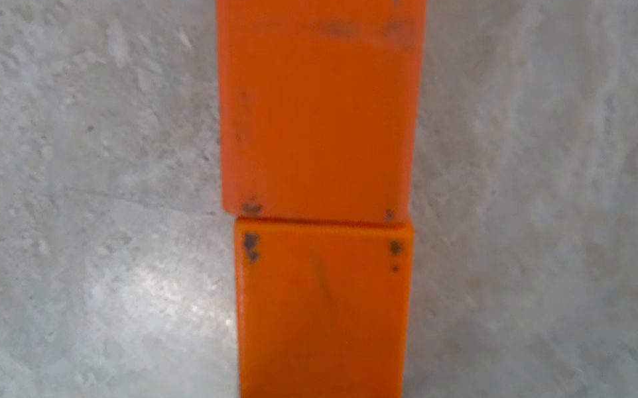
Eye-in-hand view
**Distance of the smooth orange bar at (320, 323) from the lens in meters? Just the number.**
0.075

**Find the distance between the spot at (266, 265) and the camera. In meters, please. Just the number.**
0.073

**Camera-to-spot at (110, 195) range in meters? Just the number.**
0.089

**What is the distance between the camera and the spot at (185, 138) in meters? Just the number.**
0.084

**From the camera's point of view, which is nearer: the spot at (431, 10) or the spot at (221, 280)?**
spot at (431, 10)

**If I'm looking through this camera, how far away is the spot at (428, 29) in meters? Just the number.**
0.074

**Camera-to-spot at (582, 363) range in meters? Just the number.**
0.092

